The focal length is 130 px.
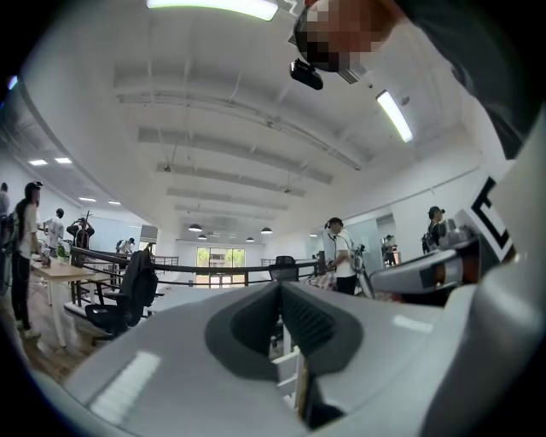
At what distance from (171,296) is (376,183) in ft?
14.177

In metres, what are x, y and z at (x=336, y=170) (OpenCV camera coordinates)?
(1.883, -1.501, 3.656)

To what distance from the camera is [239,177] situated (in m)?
4.072

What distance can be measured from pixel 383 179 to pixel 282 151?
2.625 metres

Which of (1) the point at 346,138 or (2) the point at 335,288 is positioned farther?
(1) the point at 346,138

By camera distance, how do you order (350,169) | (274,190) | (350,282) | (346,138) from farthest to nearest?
1. (274,190)
2. (350,169)
3. (346,138)
4. (350,282)

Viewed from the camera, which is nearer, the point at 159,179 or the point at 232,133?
the point at 232,133

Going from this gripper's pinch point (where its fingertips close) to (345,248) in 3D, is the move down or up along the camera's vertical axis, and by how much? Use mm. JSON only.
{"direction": "down", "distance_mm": 350}

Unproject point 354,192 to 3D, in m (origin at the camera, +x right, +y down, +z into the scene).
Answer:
(2.267, -0.752, 3.353)

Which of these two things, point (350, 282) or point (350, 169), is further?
point (350, 169)

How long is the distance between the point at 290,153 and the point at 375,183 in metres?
2.347

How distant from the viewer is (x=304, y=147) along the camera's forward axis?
2.809 m

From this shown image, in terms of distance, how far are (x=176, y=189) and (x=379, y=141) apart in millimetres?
6492

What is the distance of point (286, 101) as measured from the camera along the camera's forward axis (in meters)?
1.694

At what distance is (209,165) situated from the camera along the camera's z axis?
10.989 feet

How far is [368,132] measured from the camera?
2.056 meters

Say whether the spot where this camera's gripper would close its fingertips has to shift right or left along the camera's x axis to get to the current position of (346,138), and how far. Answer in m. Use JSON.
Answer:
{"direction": "right", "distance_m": 1.507}

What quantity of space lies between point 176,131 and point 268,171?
266.8 centimetres

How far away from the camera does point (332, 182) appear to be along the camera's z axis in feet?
13.345

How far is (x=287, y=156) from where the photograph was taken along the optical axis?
3149 millimetres

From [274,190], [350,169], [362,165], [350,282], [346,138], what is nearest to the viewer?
[350,282]

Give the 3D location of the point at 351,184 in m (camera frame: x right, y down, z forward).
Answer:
(2.244, -0.997, 3.427)

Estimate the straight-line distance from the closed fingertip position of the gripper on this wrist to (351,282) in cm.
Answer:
186.8

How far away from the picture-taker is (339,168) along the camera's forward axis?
11.676 feet

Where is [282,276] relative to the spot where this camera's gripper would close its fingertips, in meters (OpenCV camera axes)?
(0.093, 0.820, 1.706)

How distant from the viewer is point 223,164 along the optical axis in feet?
11.108

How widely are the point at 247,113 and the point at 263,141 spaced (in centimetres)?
94.1
